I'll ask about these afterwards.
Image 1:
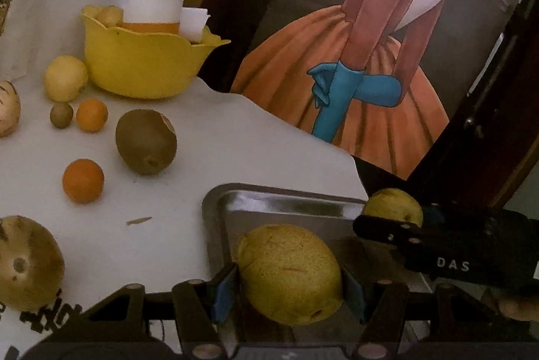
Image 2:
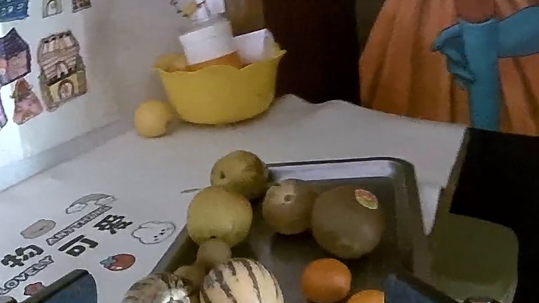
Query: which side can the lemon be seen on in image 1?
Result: left
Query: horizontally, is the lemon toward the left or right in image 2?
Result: left
